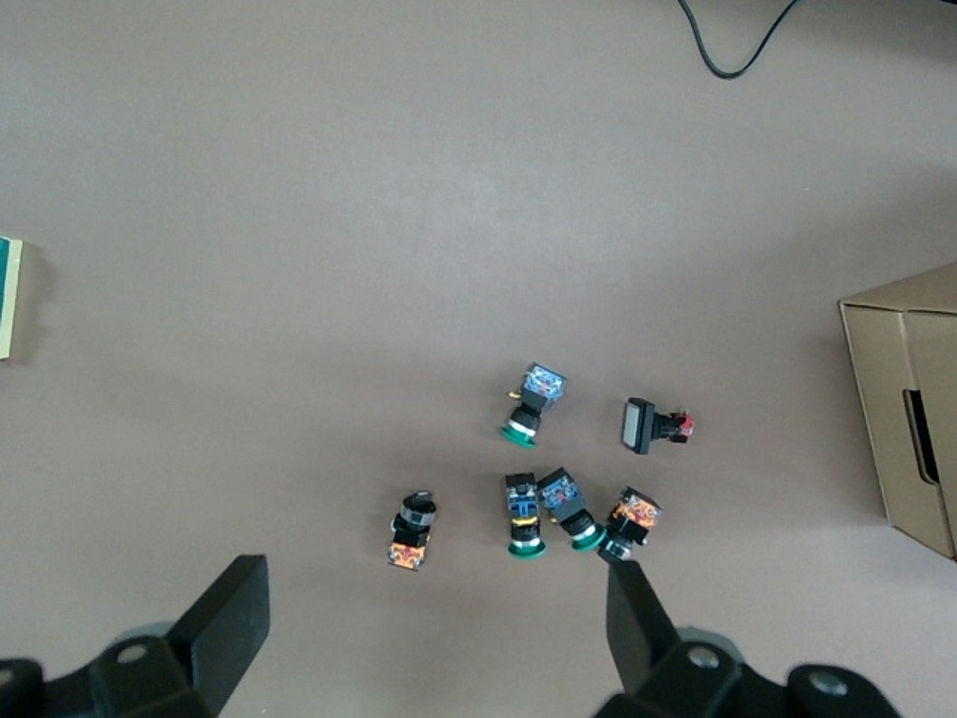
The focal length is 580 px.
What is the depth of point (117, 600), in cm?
61.9
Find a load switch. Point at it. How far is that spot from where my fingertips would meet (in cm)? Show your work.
Where the fingertips would meet: at (444, 572), depth ≈ 16.4 cm
Load switch: at (639, 427), depth ≈ 56.4 cm
Forward = object depth - fingertip depth = 56.4 - 16.4 = 40.0 cm
Right of the fingertips ≈ 16.4 cm
Down from the fingertips ≈ 0.4 cm
Total distance = √(forward² + right² + down²) = √(40.0² + 16.4² + 0.4²) = 43.2 cm
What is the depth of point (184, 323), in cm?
57.6
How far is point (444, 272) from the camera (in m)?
0.569
